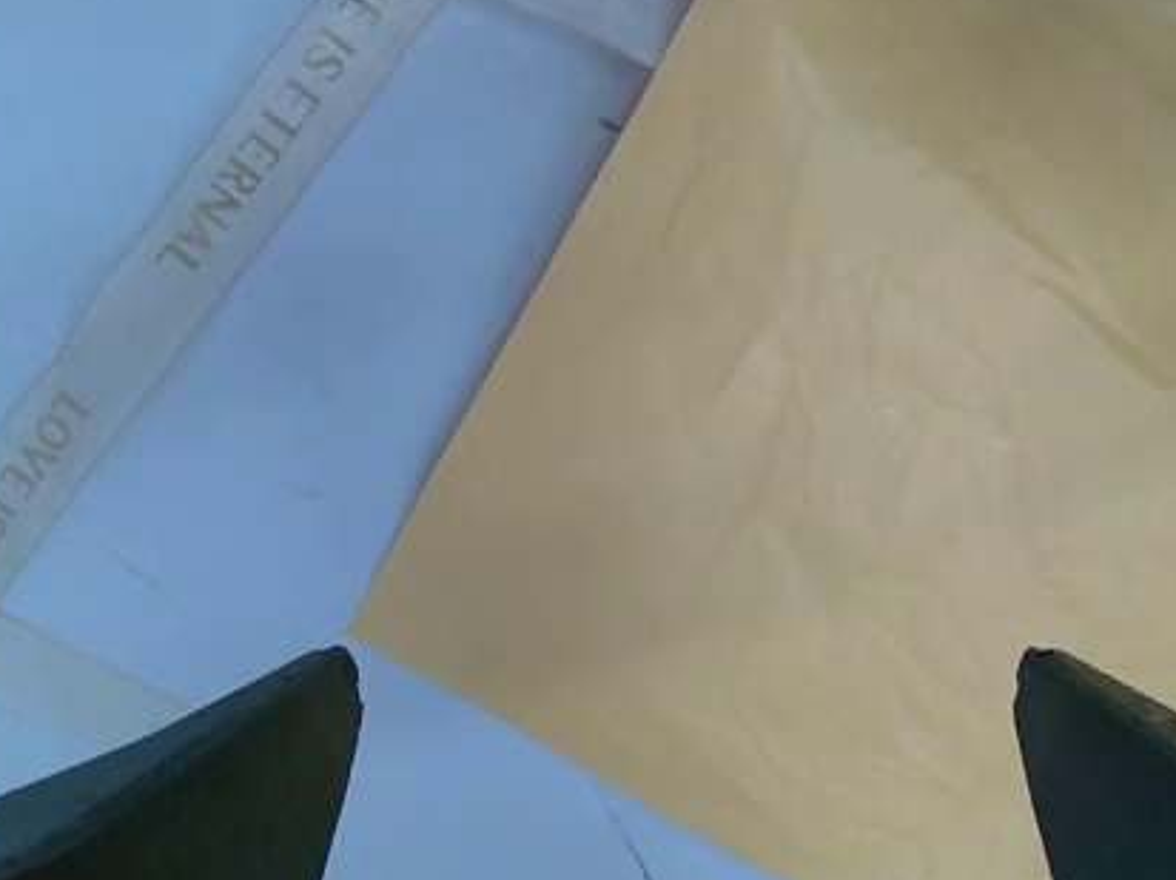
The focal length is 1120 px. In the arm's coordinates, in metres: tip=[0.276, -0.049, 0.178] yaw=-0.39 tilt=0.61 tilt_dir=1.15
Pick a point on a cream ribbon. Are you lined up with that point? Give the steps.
Cream ribbon: at (209, 229)
Where the gripper would land if lowered straight down: (680, 455)
Gap right in the picture ≈ -0.120 m
Gap up in the picture ≈ 0.058 m
Picture right, in the arm's axes = (cos(yaw), sin(yaw)) = (cos(-0.39), sin(-0.39)) = (0.925, -0.380)
Picture up, in the arm's axes = (-sin(yaw), cos(yaw)) = (0.380, 0.925)
Move = gap right × picture right + gap up × picture up = -0.120 × (0.925, -0.380) + 0.058 × (0.380, 0.925) = (-0.089, 0.099) m
New position = tip + move = (0.276, -0.049) + (-0.089, 0.099) = (0.187, 0.050) m
Distance to move = √((-0.089)² + 0.099²) = 0.133 m
Lined up (within 0.02 m)? 0.133 ≥ 0.02, so no
